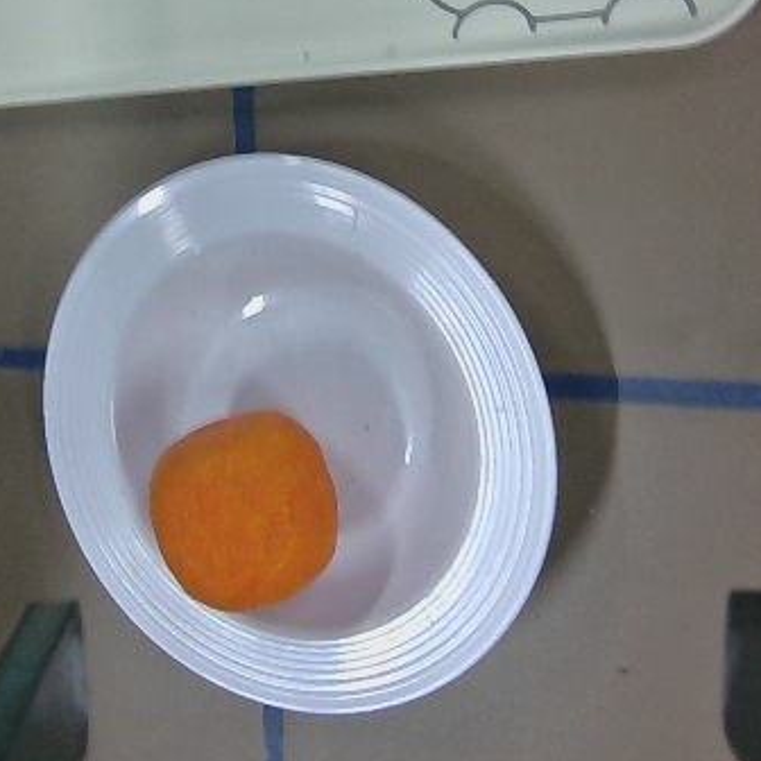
Do your fingertips sit right of the plate at (266, 281)? Answer in JSON.
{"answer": true}
In the image, does the orange at (241, 492) appear up or down from the plate at (266, 281)? Answer in JSON.
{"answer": "down"}
If we want the gripper farther from the orange at (241, 492), do we nudge it right or left? Answer in JSON.
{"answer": "right"}
